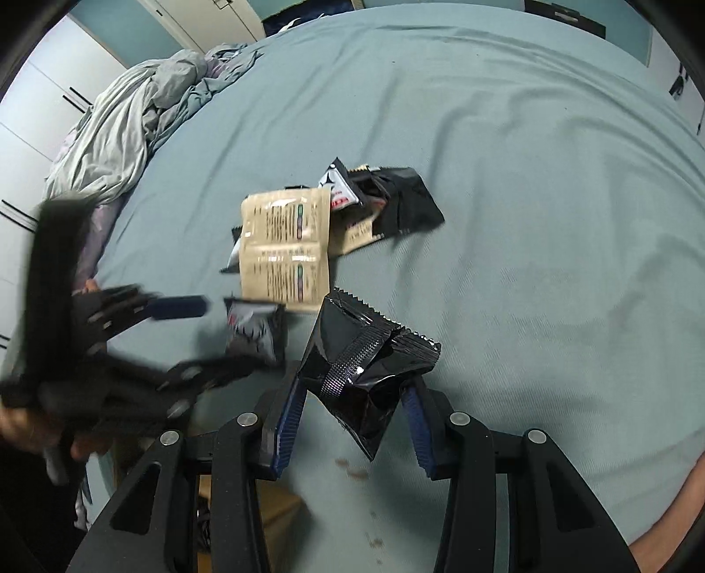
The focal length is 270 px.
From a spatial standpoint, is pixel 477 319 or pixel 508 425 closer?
pixel 508 425

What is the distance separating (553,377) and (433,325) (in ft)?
0.272

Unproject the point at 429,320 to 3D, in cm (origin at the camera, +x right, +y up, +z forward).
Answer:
(4.8, -1.5, 16.6)

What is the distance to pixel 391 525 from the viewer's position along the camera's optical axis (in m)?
0.124

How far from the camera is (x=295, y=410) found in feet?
0.298

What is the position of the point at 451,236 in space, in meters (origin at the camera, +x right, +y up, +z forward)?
(0.069, 0.041, 0.180)

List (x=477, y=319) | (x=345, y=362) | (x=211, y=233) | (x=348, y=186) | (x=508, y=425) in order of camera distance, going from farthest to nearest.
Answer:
(x=211, y=233) → (x=348, y=186) → (x=477, y=319) → (x=508, y=425) → (x=345, y=362)

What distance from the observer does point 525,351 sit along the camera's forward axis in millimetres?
135

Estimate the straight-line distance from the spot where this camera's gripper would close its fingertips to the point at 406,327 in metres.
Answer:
0.055

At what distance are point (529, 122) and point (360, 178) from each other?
18.8 centimetres

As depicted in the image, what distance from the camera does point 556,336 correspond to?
5.09 inches

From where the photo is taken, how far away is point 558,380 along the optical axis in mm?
120

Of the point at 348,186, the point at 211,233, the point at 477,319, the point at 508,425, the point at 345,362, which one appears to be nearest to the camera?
the point at 345,362

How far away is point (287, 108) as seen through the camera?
0.333 meters

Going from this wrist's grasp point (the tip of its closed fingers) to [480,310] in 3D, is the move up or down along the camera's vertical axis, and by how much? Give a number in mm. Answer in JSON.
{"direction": "up", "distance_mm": 27}

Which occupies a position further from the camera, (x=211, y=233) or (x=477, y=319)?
(x=211, y=233)

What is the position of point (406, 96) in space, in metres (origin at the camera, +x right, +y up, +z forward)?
(0.066, 0.241, 0.266)

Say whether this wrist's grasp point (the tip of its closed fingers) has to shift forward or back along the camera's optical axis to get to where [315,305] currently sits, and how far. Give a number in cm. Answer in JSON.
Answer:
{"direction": "forward", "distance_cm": 5.9}

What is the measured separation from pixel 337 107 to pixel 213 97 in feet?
1.250

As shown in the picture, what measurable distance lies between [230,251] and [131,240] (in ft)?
0.996

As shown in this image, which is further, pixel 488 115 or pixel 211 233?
pixel 211 233

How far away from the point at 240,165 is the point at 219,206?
6.7 cm

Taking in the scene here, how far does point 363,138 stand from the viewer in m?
0.257

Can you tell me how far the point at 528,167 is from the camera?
0.173 meters

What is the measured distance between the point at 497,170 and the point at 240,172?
1.020 ft

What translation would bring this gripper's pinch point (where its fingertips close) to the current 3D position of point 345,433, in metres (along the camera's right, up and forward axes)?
(-0.005, -0.051, 0.030)

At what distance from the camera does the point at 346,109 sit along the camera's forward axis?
297 millimetres
